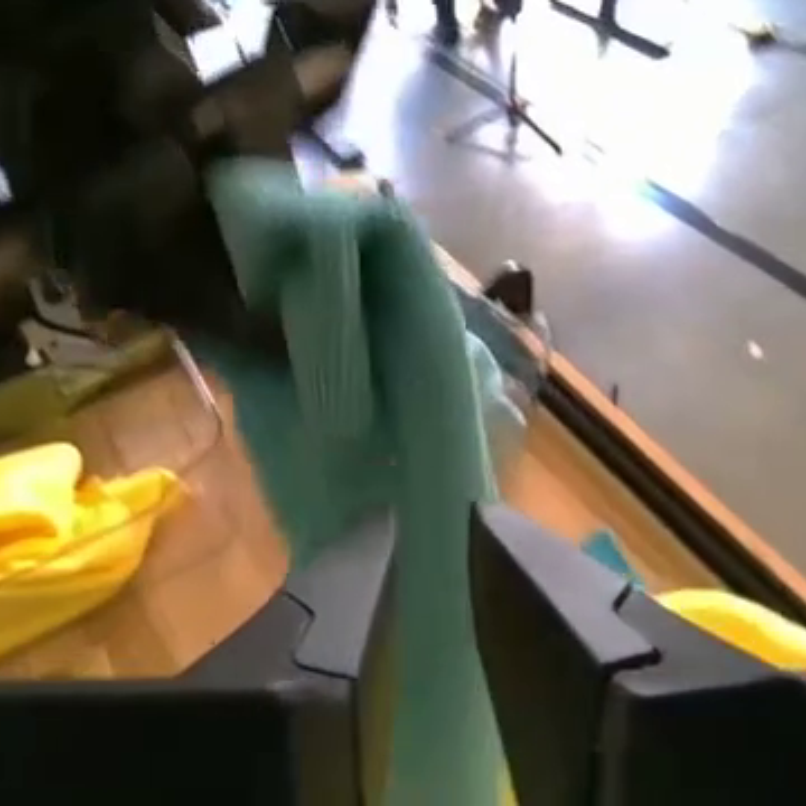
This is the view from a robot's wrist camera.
The teal towel at pixel x=359, y=383 within 20 millimetres of the fingers' ends?
no
